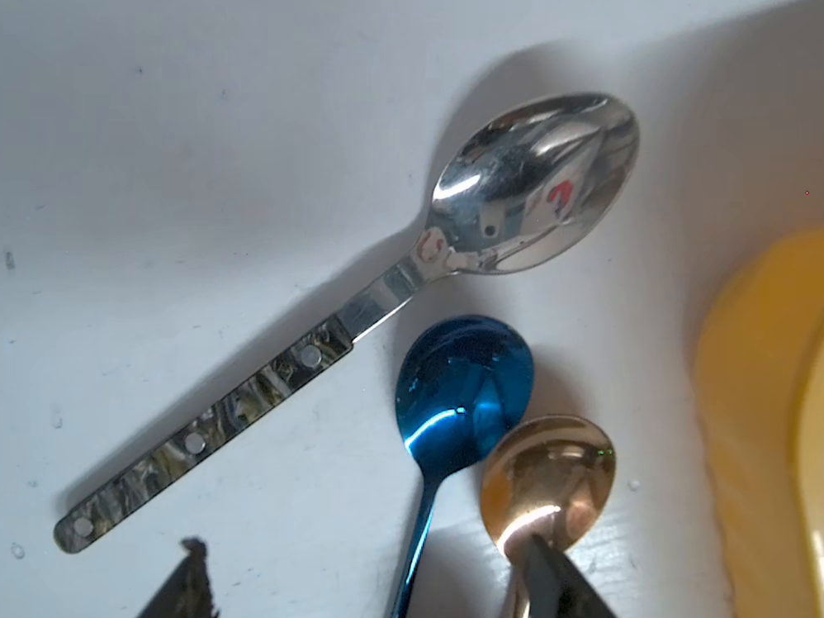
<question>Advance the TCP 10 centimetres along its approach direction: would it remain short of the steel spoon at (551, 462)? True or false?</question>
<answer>False.</answer>
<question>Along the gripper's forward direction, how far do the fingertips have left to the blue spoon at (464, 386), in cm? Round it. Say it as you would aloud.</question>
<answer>Six centimetres.</answer>
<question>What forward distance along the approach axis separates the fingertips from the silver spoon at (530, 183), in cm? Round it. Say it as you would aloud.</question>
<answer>Eight centimetres.</answer>
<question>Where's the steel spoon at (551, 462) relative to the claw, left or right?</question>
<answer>Right.</answer>
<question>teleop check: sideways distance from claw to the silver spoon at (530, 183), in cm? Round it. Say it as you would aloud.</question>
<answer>Four centimetres right.</answer>
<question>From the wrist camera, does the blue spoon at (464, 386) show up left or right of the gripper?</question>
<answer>Right.</answer>
